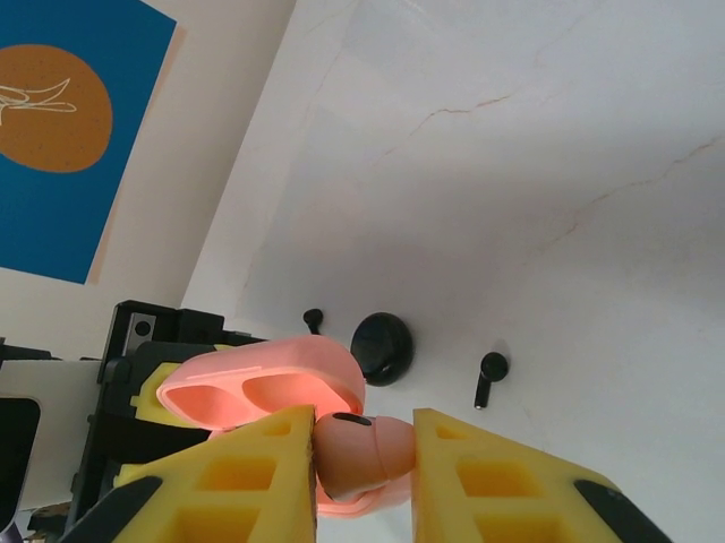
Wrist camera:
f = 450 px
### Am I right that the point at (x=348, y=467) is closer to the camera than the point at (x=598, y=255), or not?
yes

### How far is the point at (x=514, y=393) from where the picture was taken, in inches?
approx. 9.0 in

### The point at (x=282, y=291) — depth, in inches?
approx. 17.6 in

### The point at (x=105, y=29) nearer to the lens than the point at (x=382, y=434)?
no

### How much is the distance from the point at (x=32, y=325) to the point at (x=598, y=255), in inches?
approx. 29.2 in

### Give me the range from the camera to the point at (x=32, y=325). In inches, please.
approx. 25.4 in

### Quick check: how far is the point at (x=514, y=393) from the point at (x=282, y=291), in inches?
approx. 10.7 in

